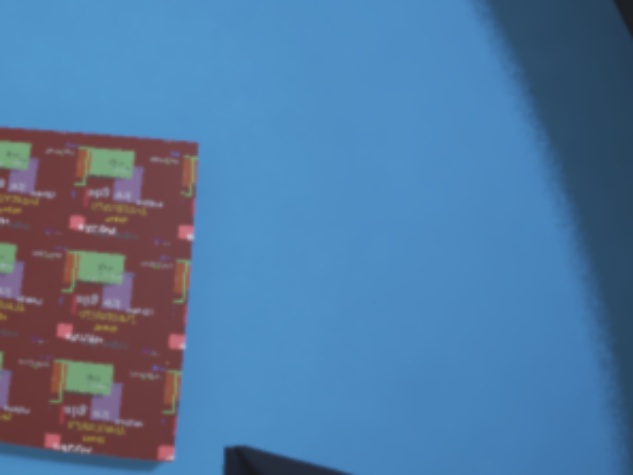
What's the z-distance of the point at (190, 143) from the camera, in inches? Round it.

15 in

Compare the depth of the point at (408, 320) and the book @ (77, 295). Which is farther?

the point at (408, 320)

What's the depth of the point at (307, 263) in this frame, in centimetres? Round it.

42 cm

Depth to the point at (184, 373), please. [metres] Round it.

0.38 m

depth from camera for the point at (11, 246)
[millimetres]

342 mm

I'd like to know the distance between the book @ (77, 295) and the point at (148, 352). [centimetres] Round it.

6 cm

